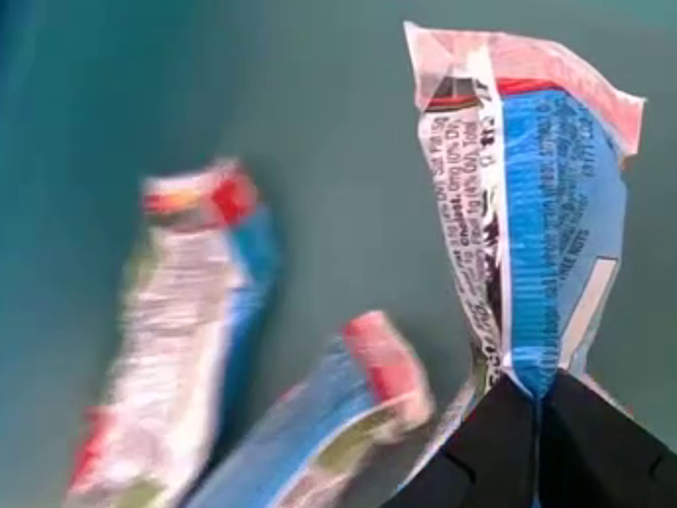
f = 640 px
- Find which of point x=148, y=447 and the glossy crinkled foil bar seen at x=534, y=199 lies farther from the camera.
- It would be point x=148, y=447.
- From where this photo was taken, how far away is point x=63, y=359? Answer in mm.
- I'd say 224 mm.
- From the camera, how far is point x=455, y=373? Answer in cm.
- Estimated at 17.2 cm.
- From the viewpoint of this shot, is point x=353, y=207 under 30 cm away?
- Yes
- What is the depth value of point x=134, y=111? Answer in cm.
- Roughly 21.3 cm.
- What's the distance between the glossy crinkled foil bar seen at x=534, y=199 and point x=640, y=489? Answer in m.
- roughly 0.050 m
